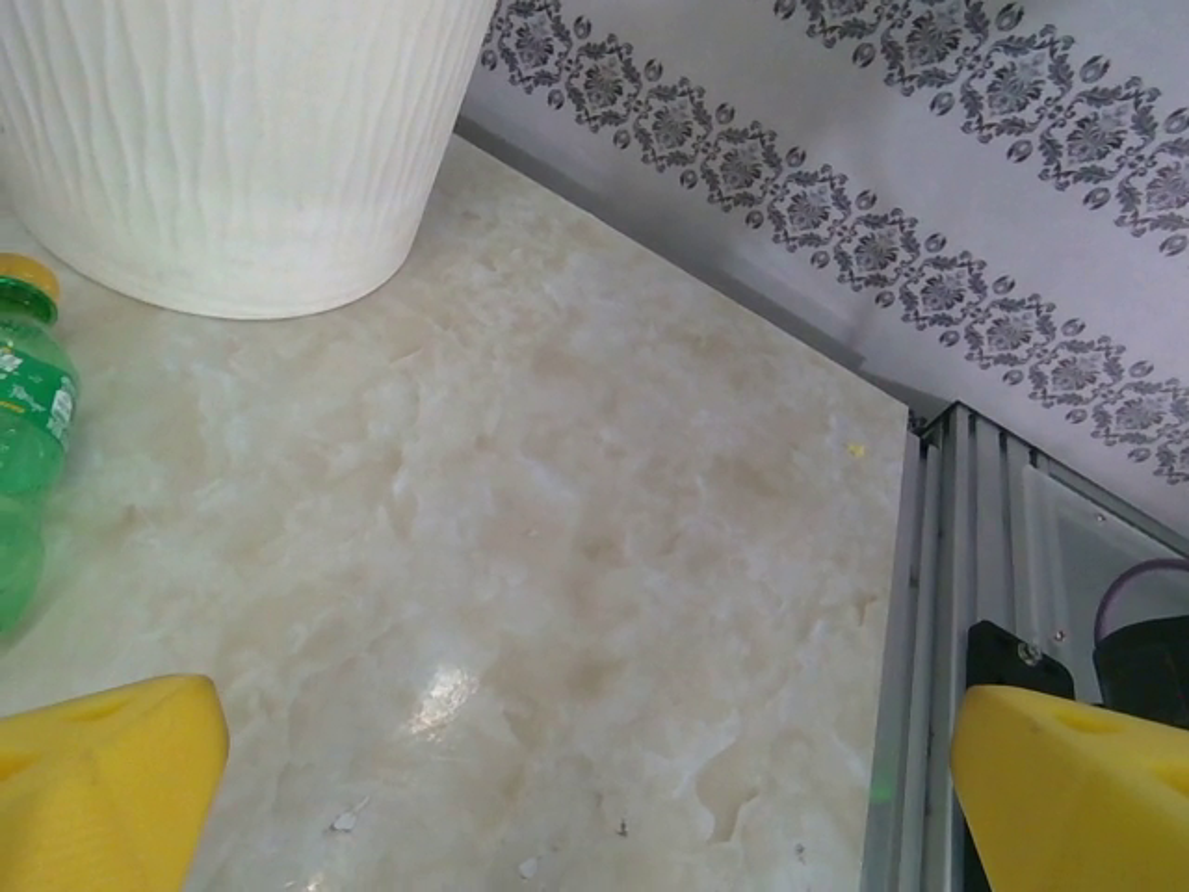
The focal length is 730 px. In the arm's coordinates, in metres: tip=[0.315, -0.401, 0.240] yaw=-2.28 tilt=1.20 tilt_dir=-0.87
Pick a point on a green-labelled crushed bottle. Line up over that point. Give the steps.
Green-labelled crushed bottle: at (39, 380)
Spot straight below the gripper: below the picture
Offset right in the picture ≈ -0.157 m
Offset up in the picture ≈ 0.162 m
Picture right, in the arm's axes = (cos(yaw), sin(yaw)) = (cos(-2.28), sin(-2.28)) = (-0.651, -0.759)
Picture up, in the arm's axes = (-sin(yaw), cos(yaw)) = (0.759, -0.651)
Move = offset right · picture right + offset up · picture up = -0.157 · (-0.651, -0.759) + 0.162 · (0.759, -0.651) = (0.225, 0.014) m
Target = tip + move = (0.315, -0.401) + (0.225, 0.014) = (0.540, -0.387) m
Length of the move = √(0.225² + 0.014²) = 0.225 m
Lined up before the move (within 0.02 m)? 0.225 ≥ 0.02, so no
